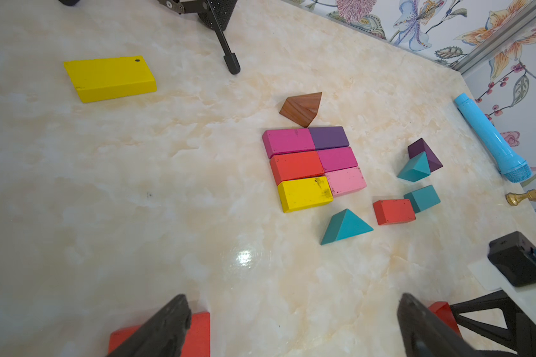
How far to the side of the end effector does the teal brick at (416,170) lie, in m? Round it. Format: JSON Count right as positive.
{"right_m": 0.18}
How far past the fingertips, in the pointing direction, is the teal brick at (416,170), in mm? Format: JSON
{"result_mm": 236}
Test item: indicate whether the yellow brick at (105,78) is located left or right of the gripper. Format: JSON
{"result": "left"}
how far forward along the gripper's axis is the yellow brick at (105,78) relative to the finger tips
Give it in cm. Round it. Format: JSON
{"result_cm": 15}
